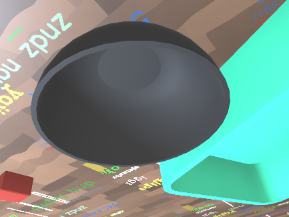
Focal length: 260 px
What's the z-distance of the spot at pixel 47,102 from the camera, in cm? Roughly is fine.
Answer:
Somewhere near 17 centimetres.
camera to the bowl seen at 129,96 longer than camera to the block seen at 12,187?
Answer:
No.
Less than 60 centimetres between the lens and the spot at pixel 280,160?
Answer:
Yes.
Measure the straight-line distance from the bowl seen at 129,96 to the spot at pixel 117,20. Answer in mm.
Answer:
Roughly 69 millimetres.
